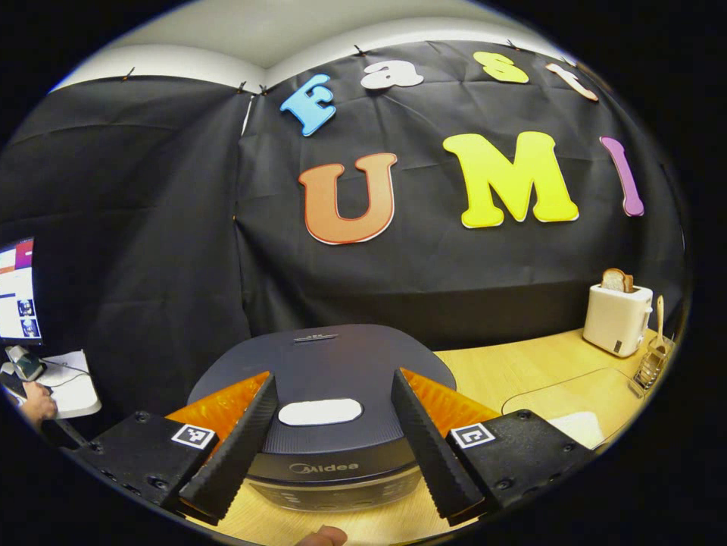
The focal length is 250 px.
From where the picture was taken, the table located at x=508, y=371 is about 15.8 inches away.
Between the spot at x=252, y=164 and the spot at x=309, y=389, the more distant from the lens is the spot at x=252, y=164.
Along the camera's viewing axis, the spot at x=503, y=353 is 19.5 inches out.
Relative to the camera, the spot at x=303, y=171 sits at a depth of 27.5 inches.
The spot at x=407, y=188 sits 23.4 inches from the camera.
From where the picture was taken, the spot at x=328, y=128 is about 26.5 inches away.
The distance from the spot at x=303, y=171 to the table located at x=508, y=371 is 33.2 inches.
